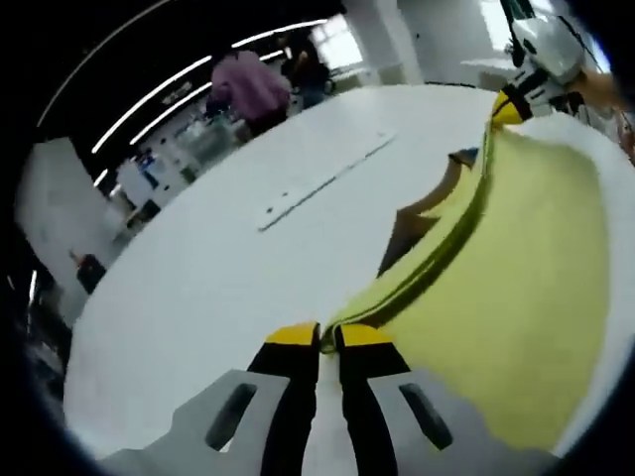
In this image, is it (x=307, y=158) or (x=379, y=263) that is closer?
(x=379, y=263)

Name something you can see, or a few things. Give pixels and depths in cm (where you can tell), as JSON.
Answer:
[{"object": "white table", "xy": [198, 268], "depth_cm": 24.9}, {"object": "yellow garment", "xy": [515, 288]}]

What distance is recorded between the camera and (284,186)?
31.7 centimetres

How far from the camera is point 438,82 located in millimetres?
3253

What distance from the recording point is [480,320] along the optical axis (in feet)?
0.31

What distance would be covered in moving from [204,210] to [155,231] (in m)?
0.27

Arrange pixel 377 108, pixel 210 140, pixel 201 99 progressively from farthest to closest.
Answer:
pixel 201 99 > pixel 210 140 > pixel 377 108

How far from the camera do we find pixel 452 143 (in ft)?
0.81

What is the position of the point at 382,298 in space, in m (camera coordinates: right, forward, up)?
(0.036, 0.127, -0.042)

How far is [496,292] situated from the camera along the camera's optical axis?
0.329ft

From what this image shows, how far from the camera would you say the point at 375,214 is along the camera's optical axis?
204mm

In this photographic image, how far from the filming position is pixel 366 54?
10.318 feet

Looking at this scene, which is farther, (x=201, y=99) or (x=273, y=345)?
(x=201, y=99)

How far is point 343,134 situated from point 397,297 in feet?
1.19

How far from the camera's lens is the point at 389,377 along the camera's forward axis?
60 millimetres

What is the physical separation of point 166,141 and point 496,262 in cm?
657.6

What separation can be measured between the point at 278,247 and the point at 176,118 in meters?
6.46

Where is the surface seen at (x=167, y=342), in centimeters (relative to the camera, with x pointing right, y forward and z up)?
(-18.9, 17.0, -12.9)
